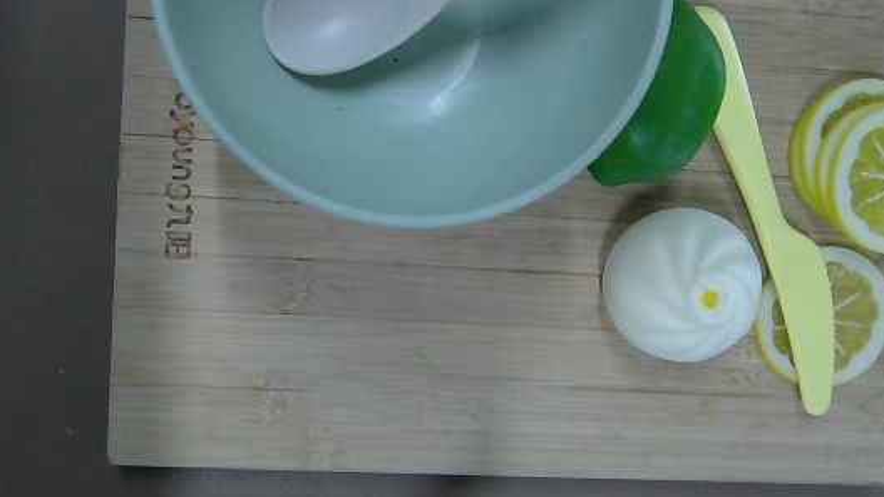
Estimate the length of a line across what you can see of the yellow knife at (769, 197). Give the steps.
Actual size ≈ 16.5 cm
Endpoints: (708, 7), (831, 387)
Size in pixels = sqrt((831 - 708)^2 + (387 - 7)^2) = 399 px
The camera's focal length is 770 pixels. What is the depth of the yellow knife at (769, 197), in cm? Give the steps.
Distance from the camera = focal length * actual size / size in pixels = 770 * 16.5 / 399 = 31.8 cm
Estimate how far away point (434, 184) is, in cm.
22.0
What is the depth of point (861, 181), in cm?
30.5
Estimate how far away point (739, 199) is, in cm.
31.6
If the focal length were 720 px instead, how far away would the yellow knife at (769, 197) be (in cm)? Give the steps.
Distance from the camera = focal length * actual size / size in pixels = 720 * 16.5 / 399 = 29.8 cm
